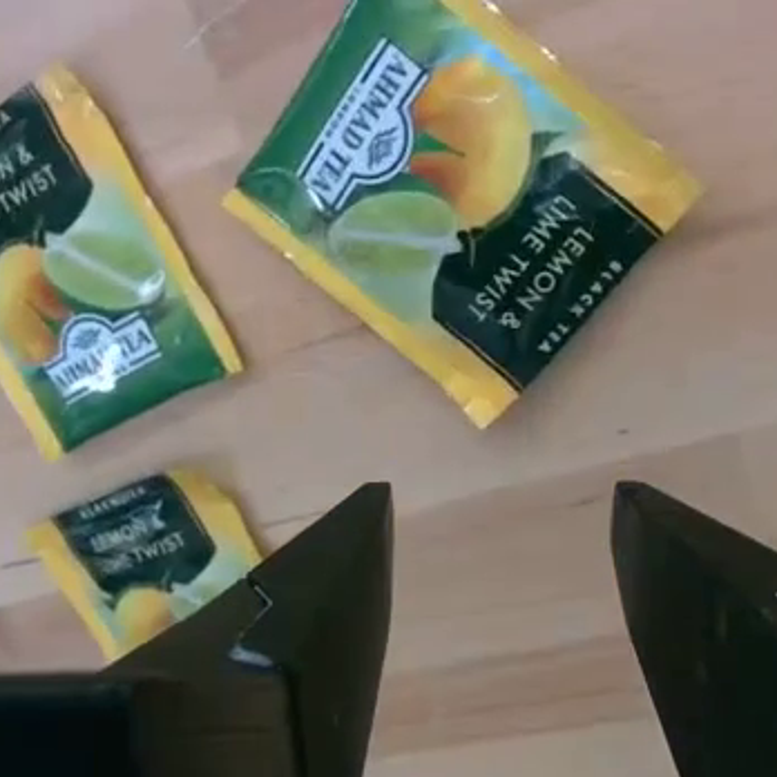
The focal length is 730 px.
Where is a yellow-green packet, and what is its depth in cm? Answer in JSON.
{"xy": [463, 202], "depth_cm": 14.4}
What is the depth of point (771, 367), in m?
0.14
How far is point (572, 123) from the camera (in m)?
0.14
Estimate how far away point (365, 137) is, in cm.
14.4
